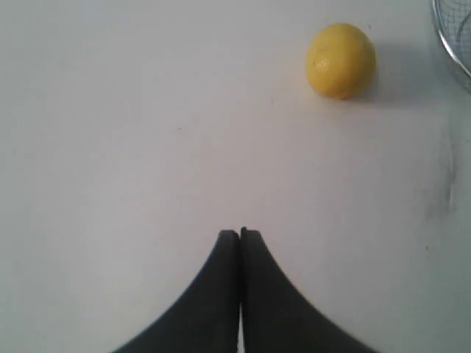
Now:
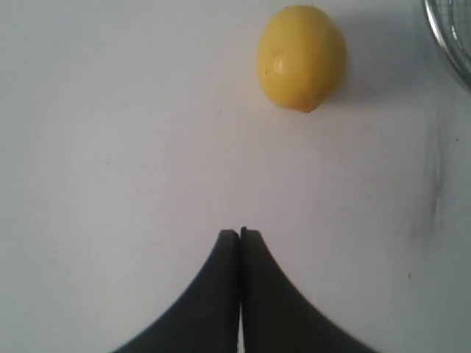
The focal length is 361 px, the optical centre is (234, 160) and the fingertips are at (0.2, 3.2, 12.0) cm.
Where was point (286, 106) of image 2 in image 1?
[326, 94]
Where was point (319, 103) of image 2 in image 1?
[353, 94]
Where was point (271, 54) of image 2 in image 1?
[318, 50]
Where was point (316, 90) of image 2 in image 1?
[352, 79]
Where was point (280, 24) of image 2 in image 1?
[326, 33]
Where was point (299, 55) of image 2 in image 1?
[341, 50]
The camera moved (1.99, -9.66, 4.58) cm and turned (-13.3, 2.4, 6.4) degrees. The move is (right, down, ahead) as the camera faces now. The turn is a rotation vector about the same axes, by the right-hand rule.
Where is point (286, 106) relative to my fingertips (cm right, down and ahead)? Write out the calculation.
Match in image 1: (326, 94)
Lens distortion: small
Corrected for the turn = (326, 94) rotated by (13.3, -2.4, -6.4) degrees = (303, -7)
Shift in y = -7 − 106 = -113 px
Pixels from centre = -7 − 160 = -167 px
Depth = (focal length × move down − pixels from centre × move ahead) / shift = (361 × (-9.66) − (-167) × 4.58) / (-113) = (-3487.26 − (-764.86)) / (-113) = -2722.4 / (-113) = 24.1 cm
Right of the camera = (x − centre x) × depth / focal length = (286 − 234) × 24.1 / 361 = 3.5 cm
Down from the camera = (y − centre y) × depth / focal length = (106 − 160) × 24.1 / 361 = -3.6 cm
From the fingertips = (right, down, depth) − fingertips = (3.5, -3.6, 24.1) − (0.2, 3.2, 12.0) = (3.3, -6.8, 12.1) cm
Would the fingertips close on that exact spot? no
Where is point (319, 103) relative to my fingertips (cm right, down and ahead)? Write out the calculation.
Match in image 1: (353, 94)
Lens distortion: small
Corrected for the turn = (353, 94) rotated by (13.3, -2.4, -6.4) degrees = (331, -10)
Shift in y = -10 − 103 = -113 px
Pixels from centre = -10 − 160 = -170 px
Depth = (focal length × move down − pixels from centre × move ahead) / shift = (361 × (-9.66) − (-170) × 4.58) / (-113) = (-3487.26 − (-778.6)) / (-113) = -2708.66 / (-113) = 24.0 cm
Right of the camera = (x − centre x) × depth / focal length = (319 − 234) × 24.0 / 361 = 5.7 cm
Down from the camera = (y − centre y) × depth / focal length = (103 − 160) × 24.0 / 361 = -3.8 cm
From the fingertips = (right, down, depth) − fingertips = (5.7, -3.8, 24.0) − (0.2, 3.2, 12.0) = (5.5, -7.0, 12.0) cm
Would the fingertips close on that exact spot? no
